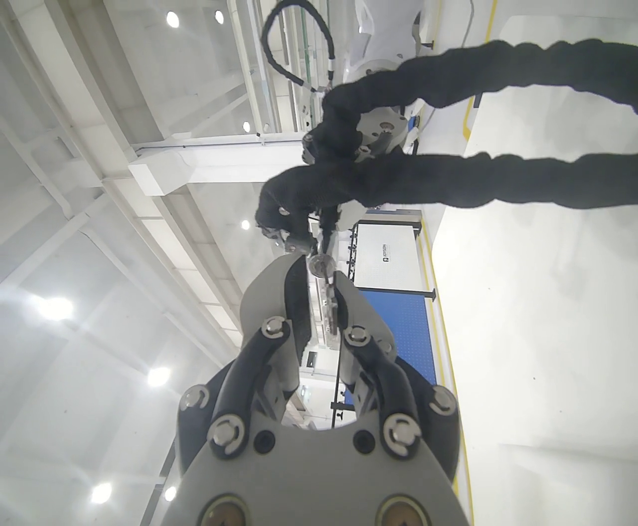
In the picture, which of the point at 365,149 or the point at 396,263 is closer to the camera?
the point at 365,149

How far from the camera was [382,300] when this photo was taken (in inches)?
120.40

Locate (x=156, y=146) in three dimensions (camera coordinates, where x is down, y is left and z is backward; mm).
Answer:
(-2040, 2545, -3638)

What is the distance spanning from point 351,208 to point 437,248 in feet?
2.21

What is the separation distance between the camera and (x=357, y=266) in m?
3.42

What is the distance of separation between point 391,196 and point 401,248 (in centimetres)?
373.7

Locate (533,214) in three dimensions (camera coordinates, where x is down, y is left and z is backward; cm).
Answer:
(-8.5, -30.1, -31.4)

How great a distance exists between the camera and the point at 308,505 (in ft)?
0.16

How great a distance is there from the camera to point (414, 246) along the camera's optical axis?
3.61 meters

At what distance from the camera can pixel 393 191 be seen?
9.7 centimetres

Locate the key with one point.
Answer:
(325,303)

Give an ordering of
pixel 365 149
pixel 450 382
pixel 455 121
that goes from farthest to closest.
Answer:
pixel 455 121, pixel 450 382, pixel 365 149

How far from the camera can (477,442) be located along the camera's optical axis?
0.40 m

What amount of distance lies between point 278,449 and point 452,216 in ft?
2.33

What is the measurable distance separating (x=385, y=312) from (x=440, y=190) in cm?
301.8

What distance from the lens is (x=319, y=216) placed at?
0.15m

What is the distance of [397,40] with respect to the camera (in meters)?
0.22

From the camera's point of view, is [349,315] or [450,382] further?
[450,382]
